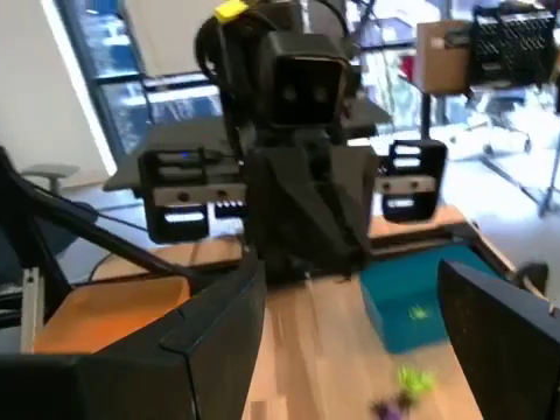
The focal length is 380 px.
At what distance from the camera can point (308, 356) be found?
52.3 cm

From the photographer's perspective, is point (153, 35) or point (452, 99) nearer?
point (153, 35)

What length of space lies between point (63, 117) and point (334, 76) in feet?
11.588

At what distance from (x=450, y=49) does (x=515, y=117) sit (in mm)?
1617

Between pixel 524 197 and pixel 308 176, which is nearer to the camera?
pixel 308 176

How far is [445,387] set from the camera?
44.4cm

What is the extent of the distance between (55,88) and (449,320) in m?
3.648

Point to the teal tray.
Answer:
[419,309]

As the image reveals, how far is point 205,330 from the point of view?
0.066 m

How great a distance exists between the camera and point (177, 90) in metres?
3.125

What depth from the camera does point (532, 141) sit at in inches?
120.30

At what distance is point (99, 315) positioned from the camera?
628 mm

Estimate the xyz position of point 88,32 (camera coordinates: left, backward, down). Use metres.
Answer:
(1.524, -3.190, -1.425)

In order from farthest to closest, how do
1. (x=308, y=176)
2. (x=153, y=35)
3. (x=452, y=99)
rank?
1. (x=452, y=99)
2. (x=153, y=35)
3. (x=308, y=176)

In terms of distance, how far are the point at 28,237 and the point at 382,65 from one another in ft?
10.465

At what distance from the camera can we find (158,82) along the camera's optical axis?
311.6 centimetres

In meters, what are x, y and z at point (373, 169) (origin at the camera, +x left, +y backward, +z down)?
(-0.054, -0.214, -0.023)

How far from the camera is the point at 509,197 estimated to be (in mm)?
2456
